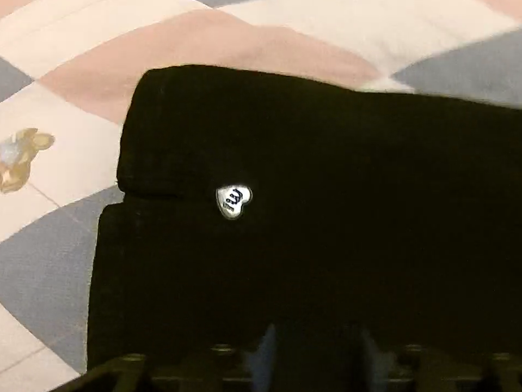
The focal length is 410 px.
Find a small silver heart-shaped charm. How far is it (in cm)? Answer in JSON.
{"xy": [233, 201], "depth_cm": 18.3}
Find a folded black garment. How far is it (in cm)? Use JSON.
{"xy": [382, 233], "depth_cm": 18.9}
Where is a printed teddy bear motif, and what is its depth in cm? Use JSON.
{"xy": [3, 157], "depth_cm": 19.7}
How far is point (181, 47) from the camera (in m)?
0.243
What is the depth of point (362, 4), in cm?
27.0
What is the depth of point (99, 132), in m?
0.209
